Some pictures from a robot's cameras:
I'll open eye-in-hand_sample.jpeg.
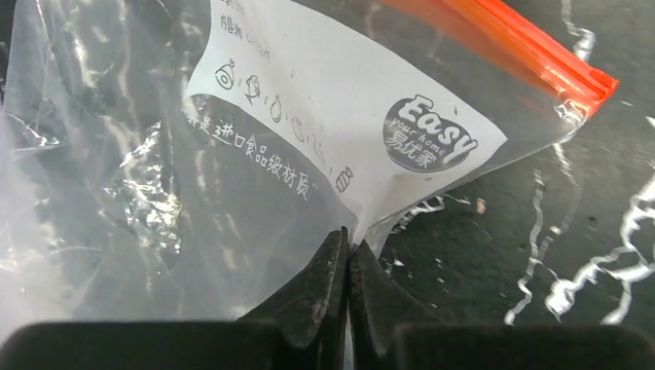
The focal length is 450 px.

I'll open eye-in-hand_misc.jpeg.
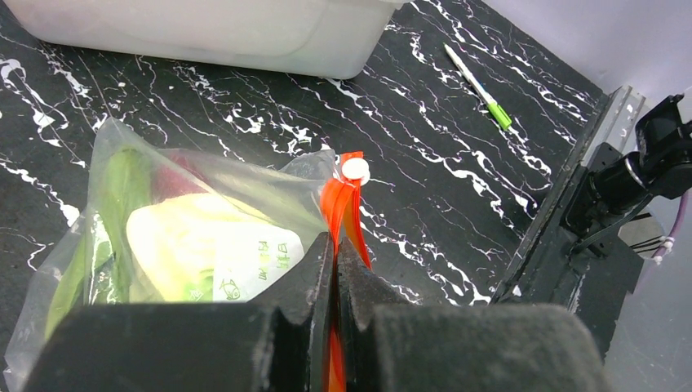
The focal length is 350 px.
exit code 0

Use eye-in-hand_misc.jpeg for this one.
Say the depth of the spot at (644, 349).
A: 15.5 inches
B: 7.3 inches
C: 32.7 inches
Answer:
A
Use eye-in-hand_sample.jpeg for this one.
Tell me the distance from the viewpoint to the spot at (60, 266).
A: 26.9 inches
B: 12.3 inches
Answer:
B
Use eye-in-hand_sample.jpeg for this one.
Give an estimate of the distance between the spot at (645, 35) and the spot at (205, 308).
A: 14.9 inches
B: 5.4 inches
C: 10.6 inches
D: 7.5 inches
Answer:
C
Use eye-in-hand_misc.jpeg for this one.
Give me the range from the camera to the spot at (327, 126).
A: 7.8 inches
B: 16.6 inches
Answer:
B
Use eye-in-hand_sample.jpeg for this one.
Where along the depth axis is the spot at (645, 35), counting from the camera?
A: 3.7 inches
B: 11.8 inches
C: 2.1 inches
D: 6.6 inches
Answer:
D
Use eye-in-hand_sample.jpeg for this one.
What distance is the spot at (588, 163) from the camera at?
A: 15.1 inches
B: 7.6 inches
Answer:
B
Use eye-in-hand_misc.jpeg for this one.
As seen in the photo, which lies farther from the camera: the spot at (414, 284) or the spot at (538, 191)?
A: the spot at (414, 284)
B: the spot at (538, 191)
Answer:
B
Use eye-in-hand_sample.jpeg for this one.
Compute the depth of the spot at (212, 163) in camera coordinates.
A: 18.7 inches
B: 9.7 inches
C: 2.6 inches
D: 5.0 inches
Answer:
B
